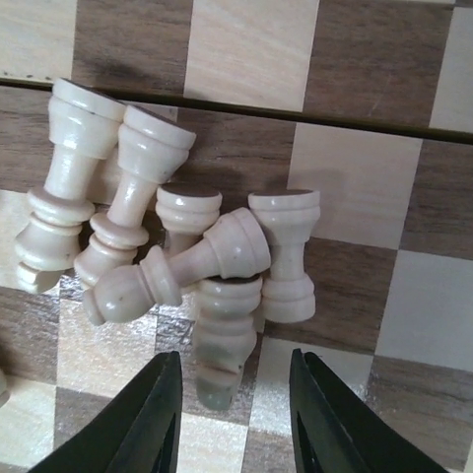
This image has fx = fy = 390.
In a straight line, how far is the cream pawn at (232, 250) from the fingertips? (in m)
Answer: 0.032 meters in a straight line.
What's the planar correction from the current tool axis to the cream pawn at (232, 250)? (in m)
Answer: Go 0.001 meters to the left and 0.032 meters up.
